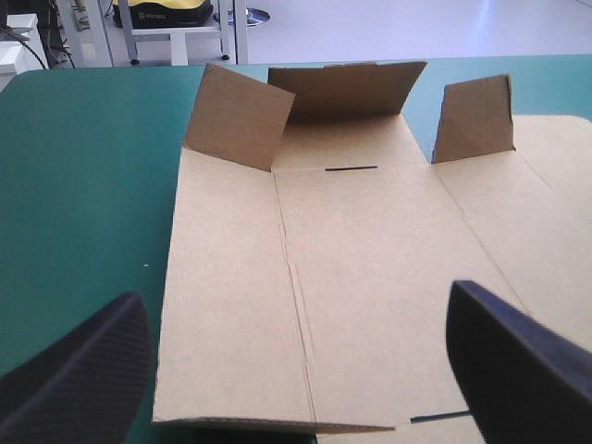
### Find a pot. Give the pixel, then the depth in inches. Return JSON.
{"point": null, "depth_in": null}

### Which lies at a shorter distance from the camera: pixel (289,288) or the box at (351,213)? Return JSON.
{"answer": "pixel (289,288)"}

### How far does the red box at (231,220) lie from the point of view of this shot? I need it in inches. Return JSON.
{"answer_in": null}

